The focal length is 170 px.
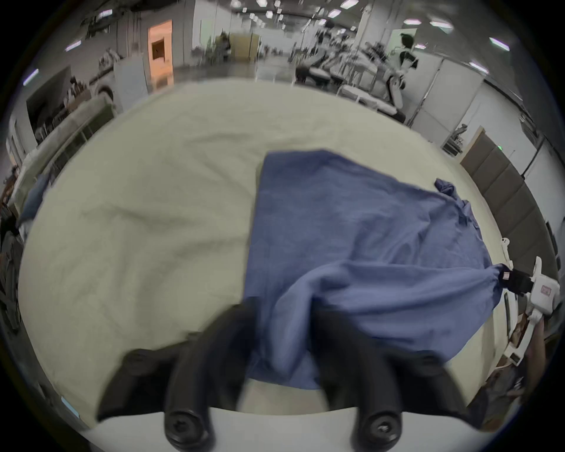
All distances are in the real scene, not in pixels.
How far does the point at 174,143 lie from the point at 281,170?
211mm

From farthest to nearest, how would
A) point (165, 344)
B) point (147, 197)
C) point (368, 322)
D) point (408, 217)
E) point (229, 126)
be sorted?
point (229, 126), point (408, 217), point (147, 197), point (368, 322), point (165, 344)

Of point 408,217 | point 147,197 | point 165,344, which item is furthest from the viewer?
point 408,217

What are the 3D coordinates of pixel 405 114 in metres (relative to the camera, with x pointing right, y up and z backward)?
(2.537, 2.333, -2.310)

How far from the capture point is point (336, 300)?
5.76 inches

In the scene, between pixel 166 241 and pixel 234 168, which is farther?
pixel 234 168

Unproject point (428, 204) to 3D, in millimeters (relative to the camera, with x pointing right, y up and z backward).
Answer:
(285, 44, -243)

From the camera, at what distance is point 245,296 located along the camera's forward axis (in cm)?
13.8

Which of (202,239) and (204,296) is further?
(202,239)

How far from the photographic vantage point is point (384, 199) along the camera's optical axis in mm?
233

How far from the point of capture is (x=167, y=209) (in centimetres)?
17.1

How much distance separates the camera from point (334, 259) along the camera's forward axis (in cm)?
16.6

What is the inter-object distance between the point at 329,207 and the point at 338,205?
0.045ft

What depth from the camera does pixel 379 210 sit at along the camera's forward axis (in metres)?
0.214

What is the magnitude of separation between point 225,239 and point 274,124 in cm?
27.3

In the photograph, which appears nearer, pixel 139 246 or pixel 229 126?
pixel 139 246

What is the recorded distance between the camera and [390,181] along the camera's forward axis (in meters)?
0.260

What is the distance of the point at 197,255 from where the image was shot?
0.151 meters

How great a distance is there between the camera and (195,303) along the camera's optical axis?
0.128 m

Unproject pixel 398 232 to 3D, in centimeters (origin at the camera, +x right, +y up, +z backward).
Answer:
(16.4, -0.8, -20.1)

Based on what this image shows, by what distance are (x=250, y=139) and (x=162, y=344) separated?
31.3 cm

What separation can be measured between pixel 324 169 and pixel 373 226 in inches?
4.41

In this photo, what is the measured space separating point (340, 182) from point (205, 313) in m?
0.237
